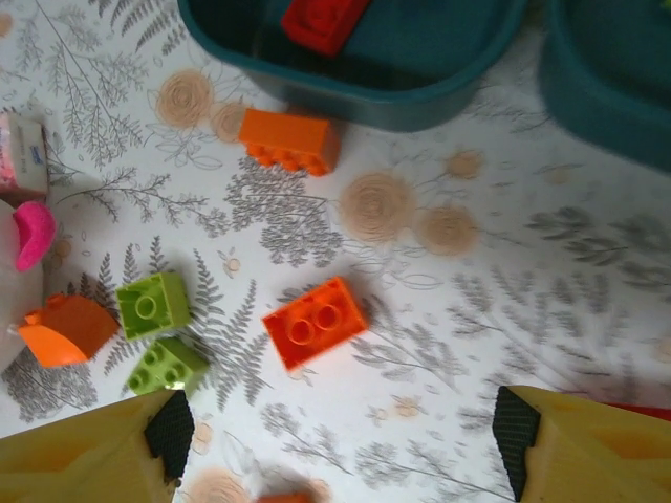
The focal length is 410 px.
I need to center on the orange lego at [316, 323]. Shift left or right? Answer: Left
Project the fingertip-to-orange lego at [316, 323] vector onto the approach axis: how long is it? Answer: ~0.108 metres
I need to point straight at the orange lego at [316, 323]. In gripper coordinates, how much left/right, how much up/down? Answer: Left: 0.012 metres, then down: 0.052 metres
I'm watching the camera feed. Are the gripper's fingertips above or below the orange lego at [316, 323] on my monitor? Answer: Below
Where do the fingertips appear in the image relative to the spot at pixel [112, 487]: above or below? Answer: Above
